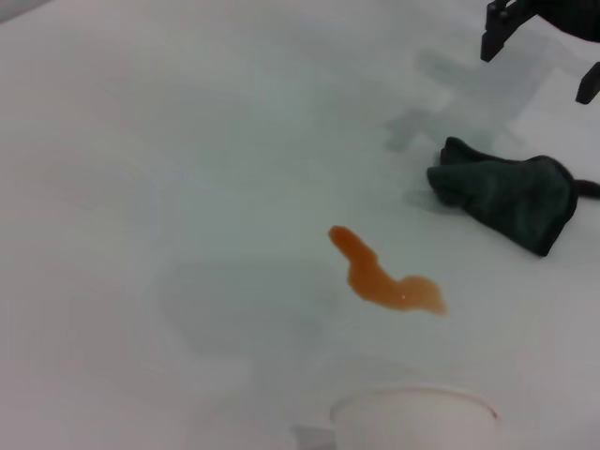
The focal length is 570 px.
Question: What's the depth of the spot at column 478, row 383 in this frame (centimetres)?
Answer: The depth is 32.3 cm.

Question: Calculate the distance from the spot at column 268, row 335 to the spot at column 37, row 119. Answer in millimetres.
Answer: Around 216 mm.

